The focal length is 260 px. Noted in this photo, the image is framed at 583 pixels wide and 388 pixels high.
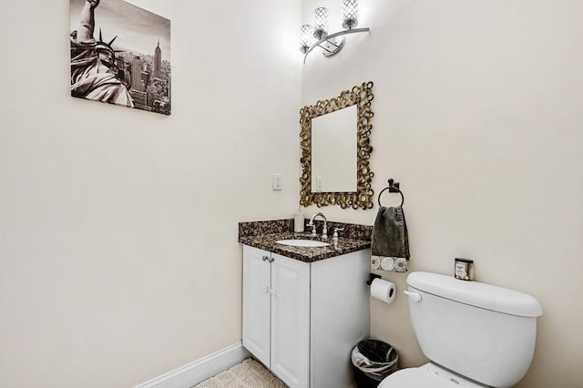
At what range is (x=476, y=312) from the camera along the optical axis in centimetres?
99

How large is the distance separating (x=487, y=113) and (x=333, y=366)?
1.42m

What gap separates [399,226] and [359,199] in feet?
1.10

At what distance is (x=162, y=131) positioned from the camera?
141 cm

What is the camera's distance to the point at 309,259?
1203 millimetres

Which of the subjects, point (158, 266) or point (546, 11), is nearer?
point (546, 11)

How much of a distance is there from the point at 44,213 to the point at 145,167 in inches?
17.6

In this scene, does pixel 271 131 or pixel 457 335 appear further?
pixel 271 131

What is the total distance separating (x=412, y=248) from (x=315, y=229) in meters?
0.69

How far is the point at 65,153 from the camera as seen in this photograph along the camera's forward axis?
1.15 meters

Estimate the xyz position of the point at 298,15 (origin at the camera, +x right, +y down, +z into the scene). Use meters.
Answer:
(0.05, -1.41, 2.02)

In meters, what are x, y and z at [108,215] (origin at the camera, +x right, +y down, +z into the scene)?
(-0.89, 0.10, 1.25)

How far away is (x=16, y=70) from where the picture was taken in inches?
41.5

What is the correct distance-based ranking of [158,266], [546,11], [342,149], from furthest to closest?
[342,149] > [158,266] > [546,11]

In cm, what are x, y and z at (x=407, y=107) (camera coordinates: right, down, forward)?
(64, -47, 141)

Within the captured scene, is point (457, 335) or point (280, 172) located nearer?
point (457, 335)

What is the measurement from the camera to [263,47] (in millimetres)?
1828

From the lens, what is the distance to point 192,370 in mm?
1478

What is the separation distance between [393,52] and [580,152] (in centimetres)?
98

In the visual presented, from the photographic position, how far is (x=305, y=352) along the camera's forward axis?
4.03ft

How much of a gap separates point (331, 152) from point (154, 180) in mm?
1124

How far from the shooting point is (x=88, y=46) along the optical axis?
3.89ft

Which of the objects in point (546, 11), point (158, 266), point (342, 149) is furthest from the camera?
point (342, 149)
